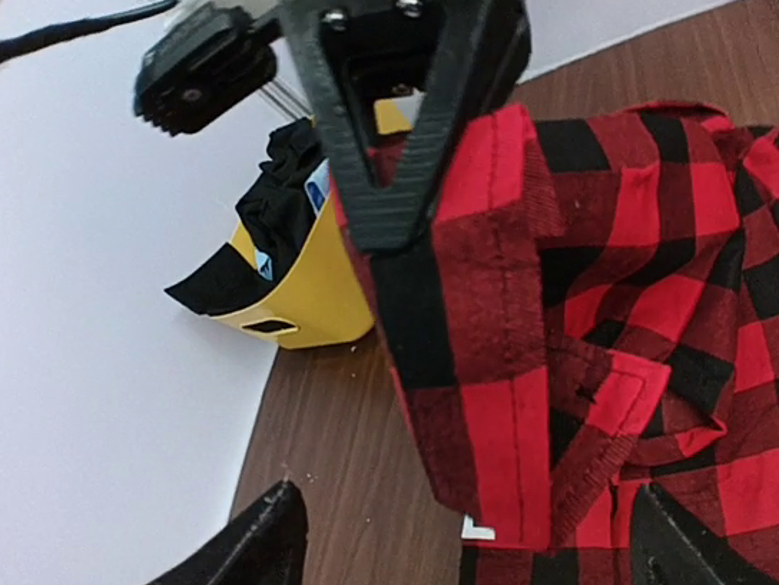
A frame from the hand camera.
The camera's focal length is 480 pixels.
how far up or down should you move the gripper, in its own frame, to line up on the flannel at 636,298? down: 1.7in
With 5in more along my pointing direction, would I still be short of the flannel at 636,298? yes
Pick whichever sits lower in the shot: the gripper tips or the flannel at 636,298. the gripper tips
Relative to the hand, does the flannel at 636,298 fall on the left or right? right
